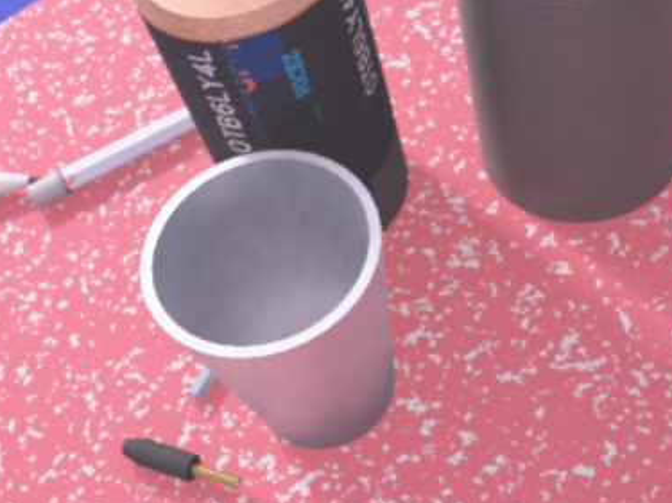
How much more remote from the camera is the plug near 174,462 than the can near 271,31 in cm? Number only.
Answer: 5.3
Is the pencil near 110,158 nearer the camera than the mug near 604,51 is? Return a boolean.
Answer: false
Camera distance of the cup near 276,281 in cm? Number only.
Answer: 36.1
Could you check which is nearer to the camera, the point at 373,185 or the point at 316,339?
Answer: point at 316,339
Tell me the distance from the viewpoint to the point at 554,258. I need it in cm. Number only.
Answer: 38.2
